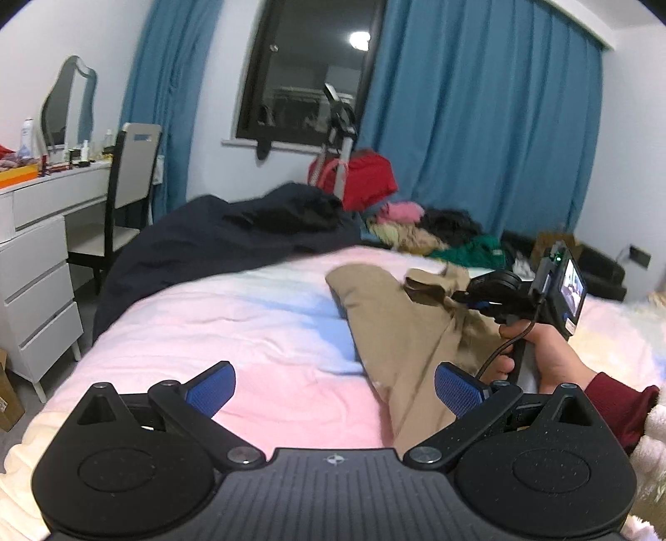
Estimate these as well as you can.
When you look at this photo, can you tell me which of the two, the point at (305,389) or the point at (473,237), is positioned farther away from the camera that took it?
The point at (473,237).
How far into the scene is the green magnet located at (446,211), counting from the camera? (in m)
No green magnet in this image.
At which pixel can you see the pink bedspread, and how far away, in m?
(233,325), 0.389 m
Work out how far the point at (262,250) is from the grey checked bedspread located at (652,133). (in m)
No grey checked bedspread in this image.
